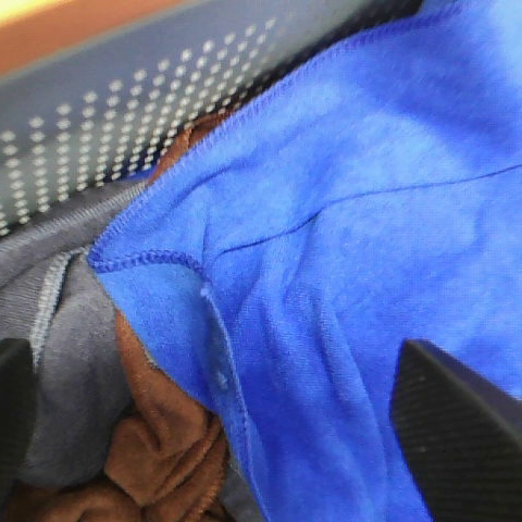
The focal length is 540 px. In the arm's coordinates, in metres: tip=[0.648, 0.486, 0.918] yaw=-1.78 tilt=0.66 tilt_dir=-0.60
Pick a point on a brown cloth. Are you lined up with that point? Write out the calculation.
Brown cloth: at (165, 458)
Going straight down, the gripper lands at: (128, 371)
Error right in the image ≈ 0.019 m
Error up in the image ≈ -0.037 m
Image right, in the arm's axes = (cos(yaw), sin(yaw)) = (cos(-1.78), sin(-1.78)) = (-0.208, -0.978)
Image up, in the arm's axes = (-sin(yaw), cos(yaw)) = (0.978, -0.208)
Move = error right × image right + error up × image up = 0.019 × (-0.208, -0.978) + (-0.037) × (0.978, -0.208) = (-0.040, -0.011) m
Target = tip + move = (0.648, 0.486) + (-0.040, -0.011) = (0.608, 0.475) m
Length of the move = √((-0.040)² + (-0.011)²) = 0.041 m
Lined up (within 0.02 m)? 0.041 ≥ 0.02, so no
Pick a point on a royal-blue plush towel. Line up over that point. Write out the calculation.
Royal-blue plush towel: at (371, 250)
Going straight down, the gripper lands at: (128, 371)
Error right in the image ≈ 0.102 m
Error up in the image ≈ 0.055 m
Image right, in the arm's axes = (cos(yaw), sin(yaw)) = (cos(-1.78), sin(-1.78)) = (-0.208, -0.978)
Image up, in the arm's axes = (-sin(yaw), cos(yaw)) = (0.978, -0.208)
Move = error right × image right + error up × image up = 0.102 × (-0.208, -0.978) + 0.055 × (0.978, -0.208) = (0.033, -0.111) m
Target = tip + move = (0.648, 0.486) + (0.033, -0.111) = (0.681, 0.375) m
Length of the move = √(0.033² + (-0.111)²) = 0.116 m
Lined up already (within 0.02 m)? 0.116 ≥ 0.02, so no
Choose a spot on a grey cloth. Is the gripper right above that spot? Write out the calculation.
Grey cloth: at (13, 315)
Going straight down, the gripper lands at: (128, 371)
Error right in the image ≈ -0.050 m
Error up in the image ≈ 0.023 m
Image right, in the arm's axes = (cos(yaw), sin(yaw)) = (cos(-1.78), sin(-1.78)) = (-0.208, -0.978)
Image up, in the arm's axes = (-sin(yaw), cos(yaw)) = (0.978, -0.208)
Move = error right × image right + error up × image up = -0.050 × (-0.208, -0.978) + 0.023 × (0.978, -0.208) = (0.033, 0.044) m
Target = tip + move = (0.648, 0.486) + (0.033, 0.044) = (0.681, 0.530) m
Length of the move = √(0.033² + 0.044²) = 0.055 m
Lined up (within 0.02 m)? 0.055 ≥ 0.02, so no
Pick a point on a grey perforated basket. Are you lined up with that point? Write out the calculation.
Grey perforated basket: at (89, 121)
Going straight down, the gripper lands at: (128, 371)
Error right in the image ≈ -0.028 m
Error up in the image ≈ 0.092 m
Image right, in the arm's axes = (cos(yaw), sin(yaw)) = (cos(-1.78), sin(-1.78)) = (-0.208, -0.978)
Image up, in the arm's axes = (-sin(yaw), cos(yaw)) = (0.978, -0.208)
Move = error right × image right + error up × image up = -0.028 × (-0.208, -0.978) + 0.092 × (0.978, -0.208) = (0.096, 0.008) m
Target = tip + move = (0.648, 0.486) + (0.096, 0.008) = (0.744, 0.494) m
Length of the move = √(0.096² + 0.008²) = 0.096 m
Lined up (within 0.02 m)? 0.096 ≥ 0.02, so no
